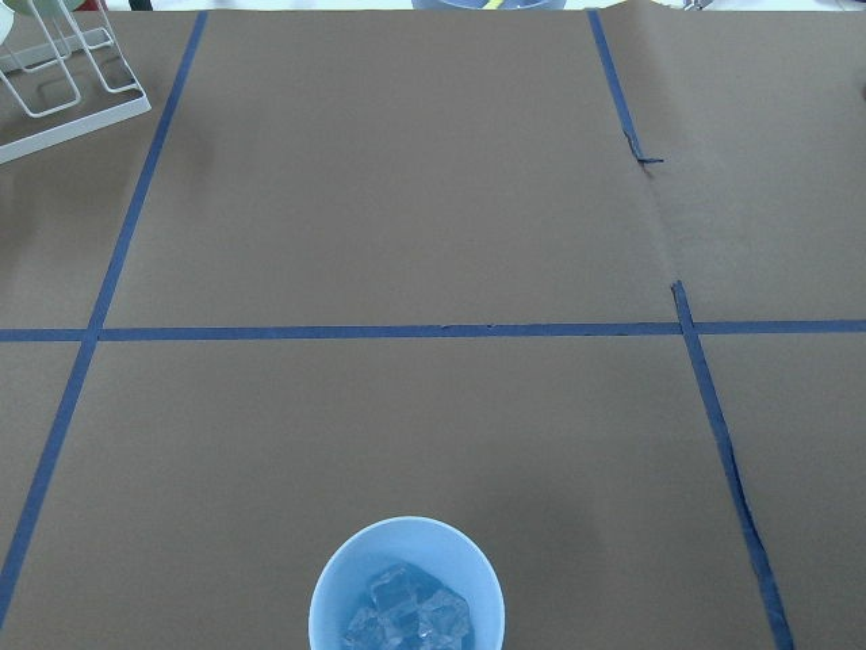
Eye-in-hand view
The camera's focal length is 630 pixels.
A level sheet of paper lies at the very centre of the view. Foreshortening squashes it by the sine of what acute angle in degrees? 55 deg.
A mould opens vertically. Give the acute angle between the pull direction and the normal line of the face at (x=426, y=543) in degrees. 81 deg.
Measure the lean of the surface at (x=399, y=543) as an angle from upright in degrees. 8 deg.
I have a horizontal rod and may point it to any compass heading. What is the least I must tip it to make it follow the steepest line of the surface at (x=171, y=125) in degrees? 0 deg.
